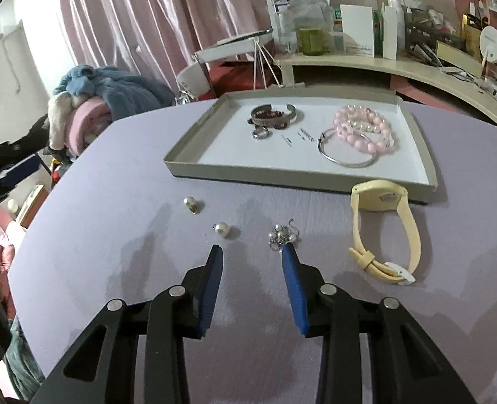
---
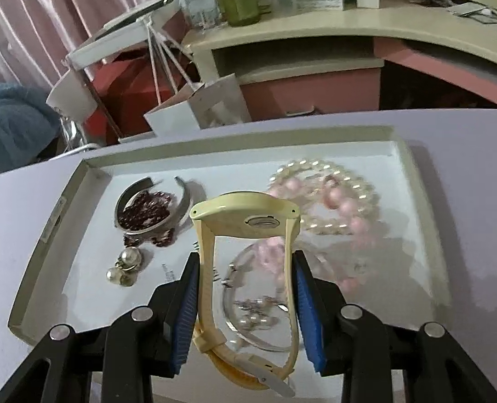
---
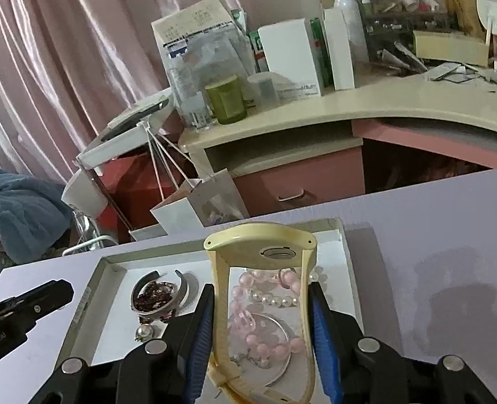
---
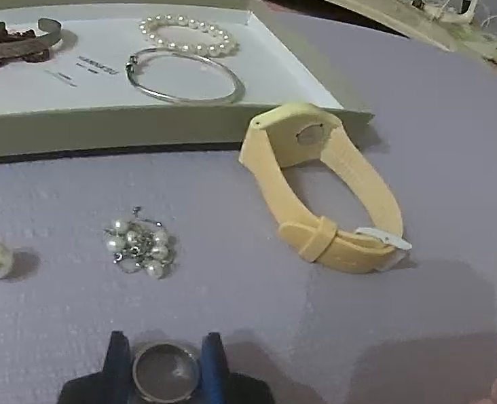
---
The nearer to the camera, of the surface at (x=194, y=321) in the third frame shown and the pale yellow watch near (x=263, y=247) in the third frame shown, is the surface at (x=194, y=321) in the third frame shown.
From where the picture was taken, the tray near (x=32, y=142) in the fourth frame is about 16 cm away.
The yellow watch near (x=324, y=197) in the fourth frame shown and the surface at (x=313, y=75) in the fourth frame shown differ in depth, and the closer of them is the yellow watch near (x=324, y=197) in the fourth frame shown.
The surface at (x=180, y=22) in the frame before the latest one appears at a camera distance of 63 cm.
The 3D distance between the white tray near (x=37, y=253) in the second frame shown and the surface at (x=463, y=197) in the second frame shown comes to 35 cm.
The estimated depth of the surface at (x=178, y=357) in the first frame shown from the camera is 5 cm.
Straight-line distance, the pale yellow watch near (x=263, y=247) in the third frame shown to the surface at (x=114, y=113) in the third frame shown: 101 cm.
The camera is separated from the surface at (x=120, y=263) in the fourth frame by 14 cm.
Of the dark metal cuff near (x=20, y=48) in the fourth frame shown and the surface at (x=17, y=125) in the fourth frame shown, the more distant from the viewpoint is the dark metal cuff near (x=20, y=48) in the fourth frame shown.
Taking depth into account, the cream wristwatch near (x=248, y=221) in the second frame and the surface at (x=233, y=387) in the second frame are 10 cm apart.
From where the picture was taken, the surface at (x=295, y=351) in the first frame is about 11 cm away.
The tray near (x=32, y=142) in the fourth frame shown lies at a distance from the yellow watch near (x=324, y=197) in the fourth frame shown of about 14 cm.
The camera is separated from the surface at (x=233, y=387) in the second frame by 13 cm.
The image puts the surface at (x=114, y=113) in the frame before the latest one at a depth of 94 cm.
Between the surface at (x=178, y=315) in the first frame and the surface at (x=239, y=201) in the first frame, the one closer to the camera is the surface at (x=178, y=315) in the first frame.
